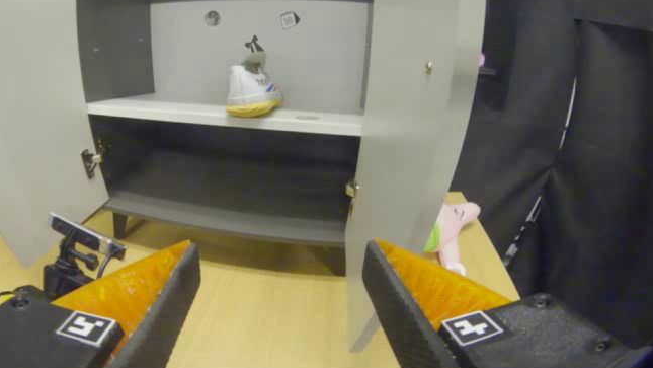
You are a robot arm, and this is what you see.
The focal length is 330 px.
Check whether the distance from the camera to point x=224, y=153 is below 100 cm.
Yep
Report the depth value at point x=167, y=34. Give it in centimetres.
59 cm
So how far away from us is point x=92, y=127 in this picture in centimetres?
45 cm
